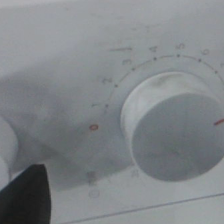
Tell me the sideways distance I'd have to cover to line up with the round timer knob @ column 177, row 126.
1.5 centimetres to the right.
